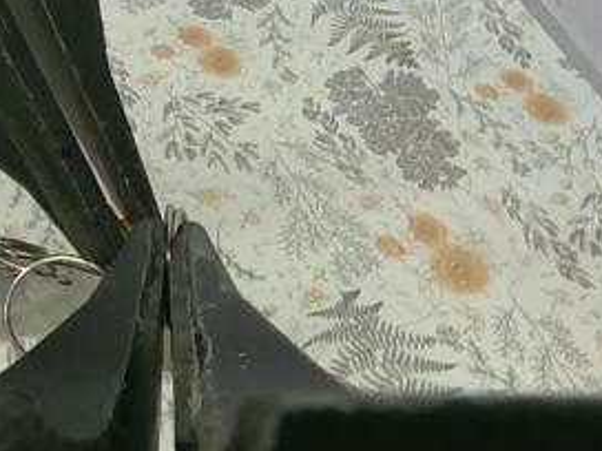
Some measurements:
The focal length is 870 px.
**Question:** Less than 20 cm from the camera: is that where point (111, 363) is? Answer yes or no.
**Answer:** Yes

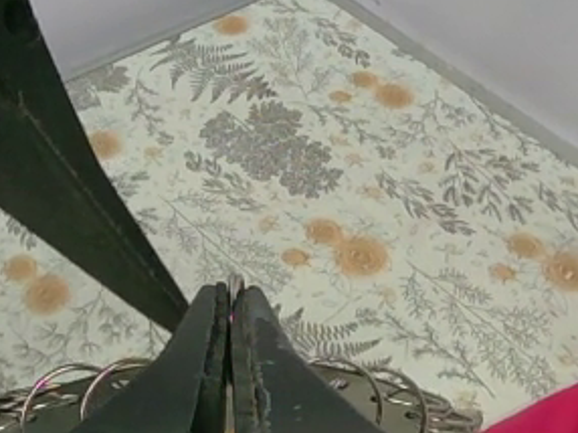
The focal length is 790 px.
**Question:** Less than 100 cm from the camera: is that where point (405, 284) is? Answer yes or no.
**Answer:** Yes

